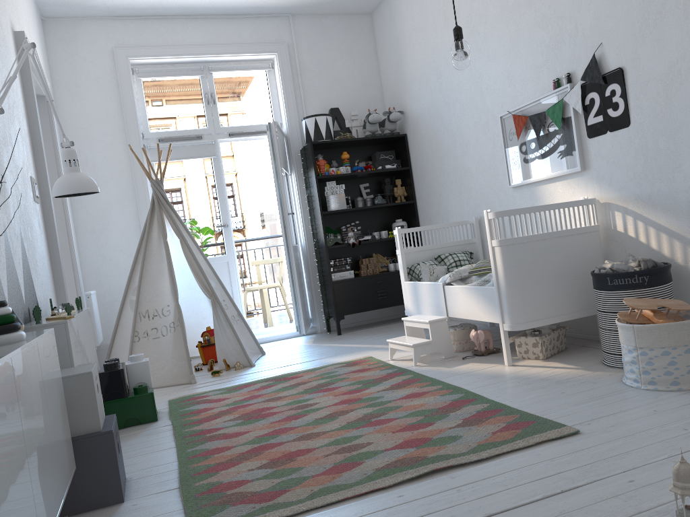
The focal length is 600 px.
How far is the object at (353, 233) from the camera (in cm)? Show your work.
Opposite edges: (351, 222), (357, 244)
Actual span ≈ 21.1 cm
Apparent span = √((357 − 351)² + (244 − 222)²) = 23 px
Depth = focal length × actual span / apparent span = 600 × 21.1 / 23 = 550.4 cm
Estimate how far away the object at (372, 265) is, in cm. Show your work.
Opposite edges: (359, 265), (389, 265)
Actual span ≈ 27.5 cm
Apparent span = 389 − 359 = 30 px
Depth = focal length × actual span / apparent span = 600 × 27.5 / 30 = 550.0 cm
